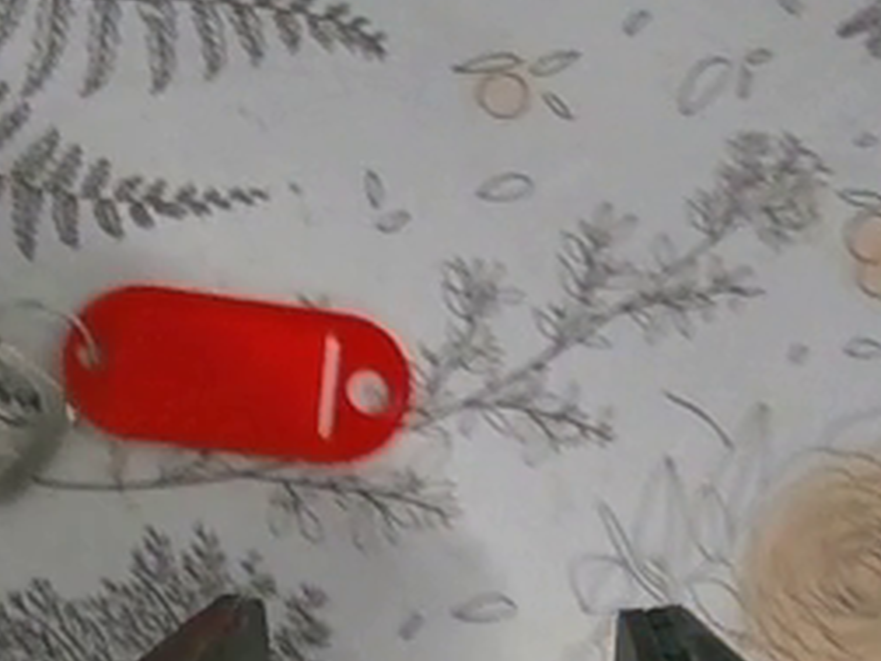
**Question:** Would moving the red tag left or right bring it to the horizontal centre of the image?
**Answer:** right

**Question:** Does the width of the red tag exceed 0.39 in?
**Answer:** yes

